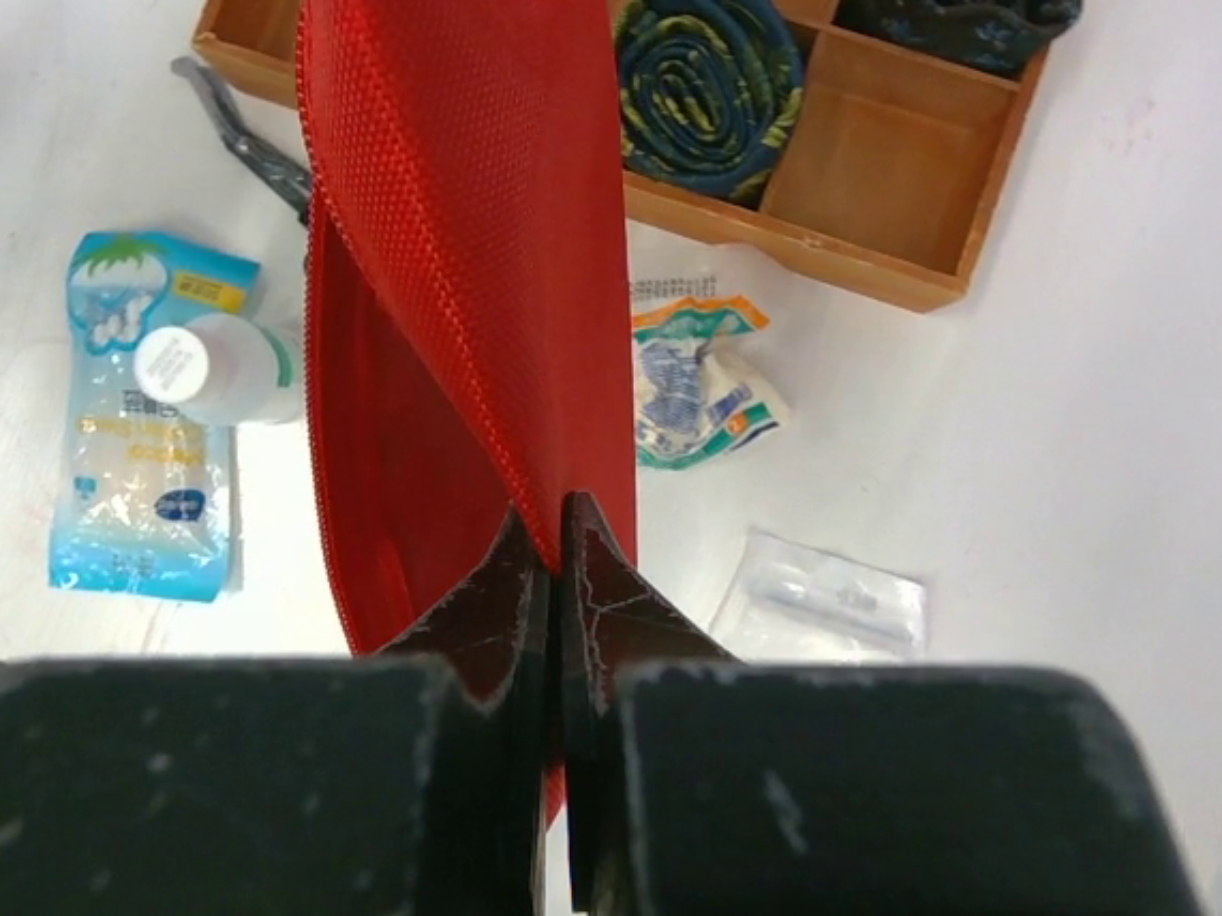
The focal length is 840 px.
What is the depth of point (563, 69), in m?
0.125
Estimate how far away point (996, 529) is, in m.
0.376
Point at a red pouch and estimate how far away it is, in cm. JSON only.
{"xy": [456, 78], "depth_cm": 9.3}
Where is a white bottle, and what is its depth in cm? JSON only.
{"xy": [223, 369], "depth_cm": 30.7}
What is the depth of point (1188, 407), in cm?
37.4
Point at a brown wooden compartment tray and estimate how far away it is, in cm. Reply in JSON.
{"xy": [884, 187], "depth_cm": 38.1}
